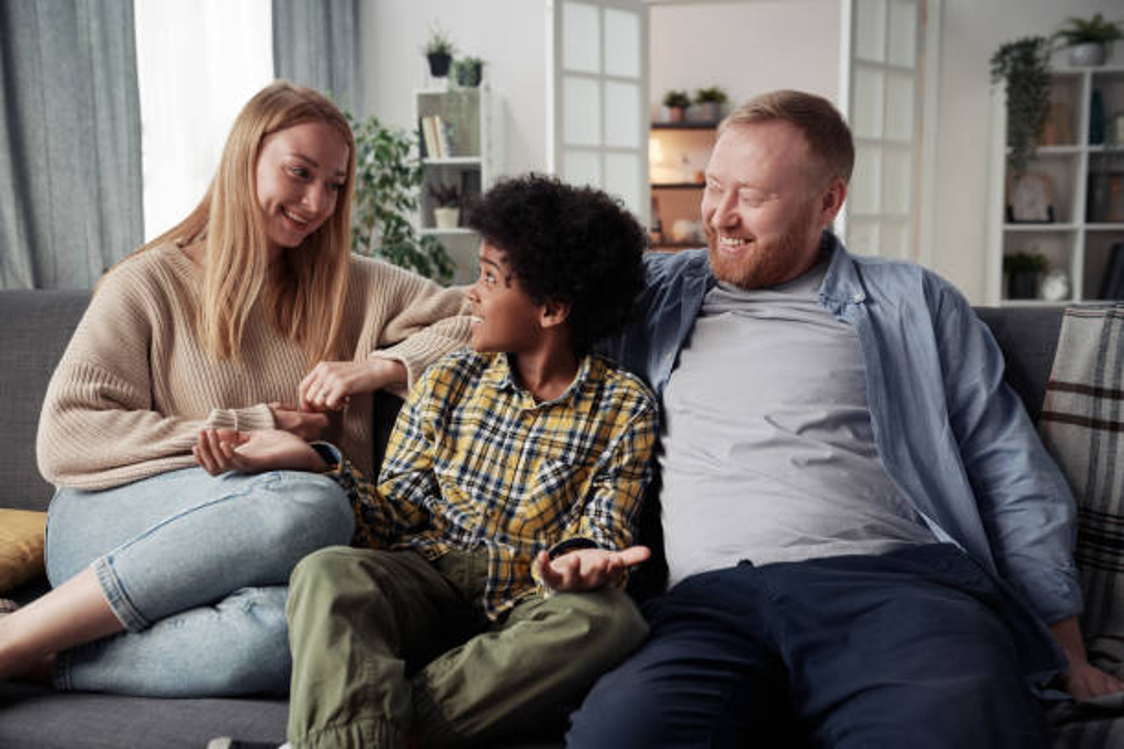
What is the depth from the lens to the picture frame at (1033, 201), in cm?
484.8
